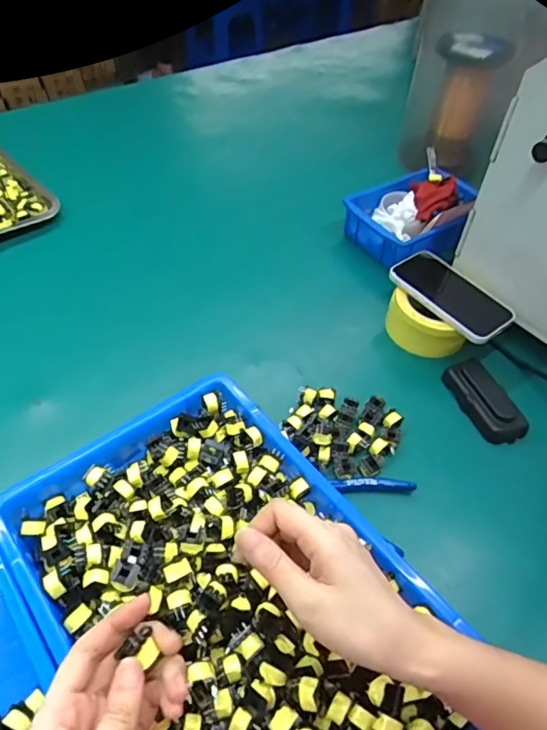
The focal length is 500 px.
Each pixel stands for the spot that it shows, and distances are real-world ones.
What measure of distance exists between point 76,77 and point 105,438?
2483mm

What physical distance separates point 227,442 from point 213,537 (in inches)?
4.20

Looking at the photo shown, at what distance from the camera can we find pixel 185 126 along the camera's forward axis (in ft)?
3.643

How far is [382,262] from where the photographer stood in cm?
70.9

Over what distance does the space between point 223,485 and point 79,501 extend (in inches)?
5.07

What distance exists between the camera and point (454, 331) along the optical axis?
572mm

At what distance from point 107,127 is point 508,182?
91.9 centimetres

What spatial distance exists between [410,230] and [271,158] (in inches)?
18.16

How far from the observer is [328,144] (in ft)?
3.261

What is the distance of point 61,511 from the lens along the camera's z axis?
1.443ft

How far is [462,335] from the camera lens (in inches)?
22.32

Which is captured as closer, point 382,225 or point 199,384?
point 199,384

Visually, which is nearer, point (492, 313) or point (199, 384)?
point (199, 384)

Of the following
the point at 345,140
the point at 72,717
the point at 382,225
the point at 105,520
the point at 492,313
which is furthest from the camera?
the point at 345,140

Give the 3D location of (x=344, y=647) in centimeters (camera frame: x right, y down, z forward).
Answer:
(4.0, 15.9, 28.0)

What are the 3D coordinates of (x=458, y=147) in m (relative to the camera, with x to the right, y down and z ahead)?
(0.297, -0.348, 0.796)

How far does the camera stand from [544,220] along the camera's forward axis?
0.560m

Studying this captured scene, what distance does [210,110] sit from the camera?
1107 mm

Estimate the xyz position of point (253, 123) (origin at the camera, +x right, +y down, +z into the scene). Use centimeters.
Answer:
(-4.3, -52.4, 107.9)

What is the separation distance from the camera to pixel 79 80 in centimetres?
237.2

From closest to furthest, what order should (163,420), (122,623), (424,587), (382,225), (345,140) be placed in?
(122,623), (424,587), (163,420), (382,225), (345,140)

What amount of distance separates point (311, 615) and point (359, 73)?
1141mm

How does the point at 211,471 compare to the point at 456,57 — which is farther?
the point at 456,57
